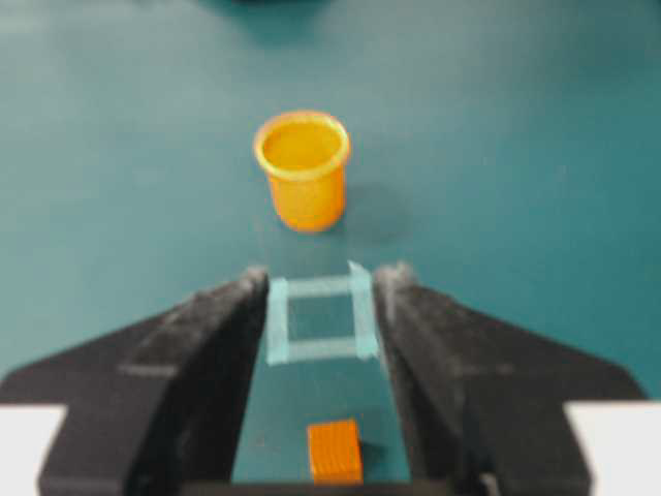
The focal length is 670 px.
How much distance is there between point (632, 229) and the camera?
43.3 centimetres

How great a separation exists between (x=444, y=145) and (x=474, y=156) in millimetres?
24

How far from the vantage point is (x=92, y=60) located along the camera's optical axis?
23.16 inches

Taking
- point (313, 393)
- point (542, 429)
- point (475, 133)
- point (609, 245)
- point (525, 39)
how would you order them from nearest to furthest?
point (542, 429) < point (313, 393) < point (609, 245) < point (475, 133) < point (525, 39)

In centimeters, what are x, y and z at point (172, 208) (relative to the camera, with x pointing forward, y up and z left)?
(46.9, 3.4, 10.7)

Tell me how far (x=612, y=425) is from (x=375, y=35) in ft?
1.811

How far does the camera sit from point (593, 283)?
1.342ft

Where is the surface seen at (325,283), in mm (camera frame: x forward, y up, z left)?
(420, -16, 0)

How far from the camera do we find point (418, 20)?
0.599 meters

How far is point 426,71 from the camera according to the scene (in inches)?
21.67

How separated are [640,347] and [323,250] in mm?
197

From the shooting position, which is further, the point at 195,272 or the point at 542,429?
the point at 195,272

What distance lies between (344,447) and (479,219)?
192mm

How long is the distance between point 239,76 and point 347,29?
111 mm

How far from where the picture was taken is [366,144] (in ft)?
1.637

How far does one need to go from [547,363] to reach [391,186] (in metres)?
0.384

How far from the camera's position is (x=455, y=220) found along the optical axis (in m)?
0.446

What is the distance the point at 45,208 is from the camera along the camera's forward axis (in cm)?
47.6

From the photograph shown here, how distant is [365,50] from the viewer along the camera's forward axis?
57.5 centimetres

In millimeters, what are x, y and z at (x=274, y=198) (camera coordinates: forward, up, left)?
(445, 39, 35)

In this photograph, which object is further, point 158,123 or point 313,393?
point 158,123

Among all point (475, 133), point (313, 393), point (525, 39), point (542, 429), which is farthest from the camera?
point (525, 39)

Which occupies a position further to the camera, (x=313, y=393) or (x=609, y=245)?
(x=609, y=245)
